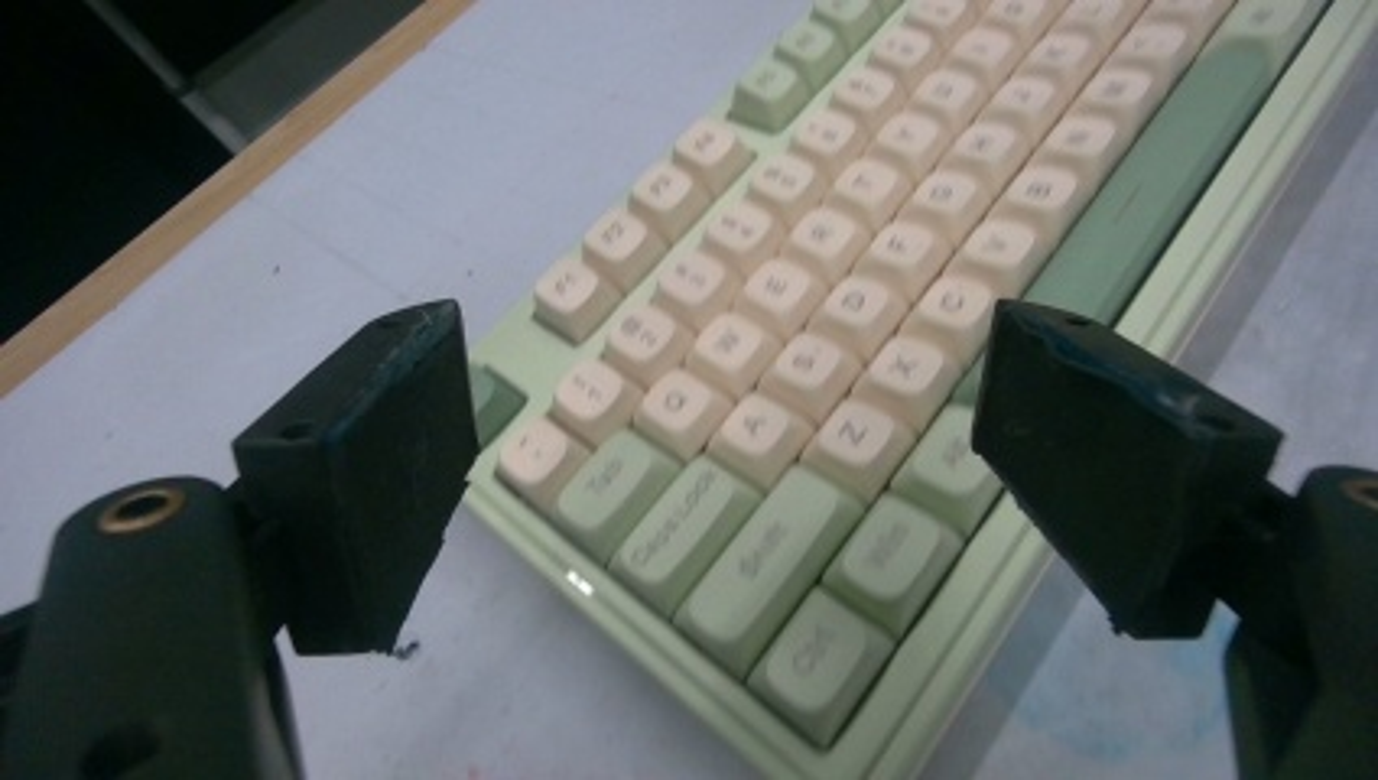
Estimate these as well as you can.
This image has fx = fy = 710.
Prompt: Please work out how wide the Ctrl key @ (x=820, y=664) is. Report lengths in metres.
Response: Somewhere near 0.017 m.

